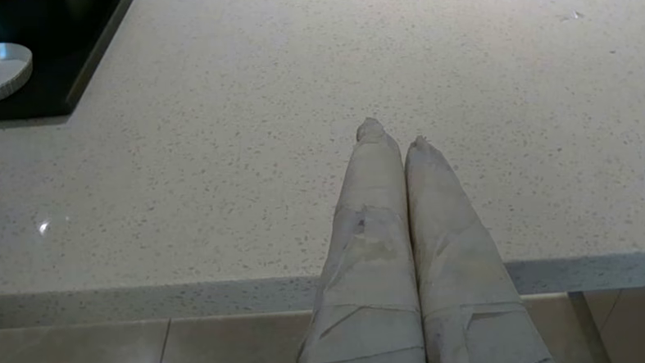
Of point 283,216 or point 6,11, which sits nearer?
point 283,216

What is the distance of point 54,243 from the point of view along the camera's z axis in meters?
0.383

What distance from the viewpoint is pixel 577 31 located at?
1.679 feet

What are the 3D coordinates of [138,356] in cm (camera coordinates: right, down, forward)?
(-42.3, 40.3, 122.9)

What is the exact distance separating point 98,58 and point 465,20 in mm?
380

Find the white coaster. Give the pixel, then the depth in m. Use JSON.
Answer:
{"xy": [6, 64], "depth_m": 0.519}

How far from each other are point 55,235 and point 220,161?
5.11 inches

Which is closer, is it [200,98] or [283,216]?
[283,216]

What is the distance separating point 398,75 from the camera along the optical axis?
0.487 m

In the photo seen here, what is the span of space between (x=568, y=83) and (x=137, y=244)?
37.9cm

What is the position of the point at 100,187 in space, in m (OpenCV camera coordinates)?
(-0.172, 0.005, 0.421)

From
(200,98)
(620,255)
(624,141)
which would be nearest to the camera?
(620,255)

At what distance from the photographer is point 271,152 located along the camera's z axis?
43.0cm

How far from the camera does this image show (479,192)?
1.234 feet

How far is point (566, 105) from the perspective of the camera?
43.5cm

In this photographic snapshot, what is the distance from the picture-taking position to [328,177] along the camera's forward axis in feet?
1.325

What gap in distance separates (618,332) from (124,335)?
3.648 ft

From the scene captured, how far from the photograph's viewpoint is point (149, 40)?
1.885 ft
